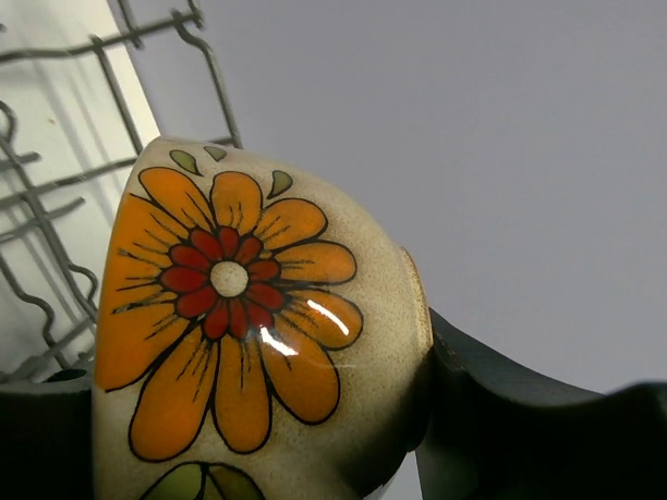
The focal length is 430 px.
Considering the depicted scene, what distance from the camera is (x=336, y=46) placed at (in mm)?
263

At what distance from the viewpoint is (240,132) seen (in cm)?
30.0

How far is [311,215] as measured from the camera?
89mm

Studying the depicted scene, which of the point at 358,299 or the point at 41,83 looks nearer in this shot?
the point at 358,299

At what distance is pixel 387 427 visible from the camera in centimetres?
8.1

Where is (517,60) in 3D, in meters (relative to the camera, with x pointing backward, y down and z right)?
(-0.247, -0.111, 0.108)

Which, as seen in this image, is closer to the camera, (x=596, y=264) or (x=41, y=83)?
(x=41, y=83)

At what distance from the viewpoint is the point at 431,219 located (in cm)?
30.1

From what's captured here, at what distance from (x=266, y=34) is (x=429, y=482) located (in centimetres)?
26.4

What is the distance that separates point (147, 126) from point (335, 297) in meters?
0.267

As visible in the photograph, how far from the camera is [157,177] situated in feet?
0.271

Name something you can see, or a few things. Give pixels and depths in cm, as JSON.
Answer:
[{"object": "flower bowl", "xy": [242, 333], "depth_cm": 7.4}]

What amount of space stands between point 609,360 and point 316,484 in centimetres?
33.0

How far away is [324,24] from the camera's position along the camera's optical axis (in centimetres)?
25.9

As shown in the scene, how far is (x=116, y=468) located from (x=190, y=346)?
2.1 centimetres

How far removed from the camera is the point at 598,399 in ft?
0.129

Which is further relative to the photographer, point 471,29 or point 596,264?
point 596,264

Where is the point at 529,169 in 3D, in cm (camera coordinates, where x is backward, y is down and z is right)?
(-27.3, -5.2, 12.6)
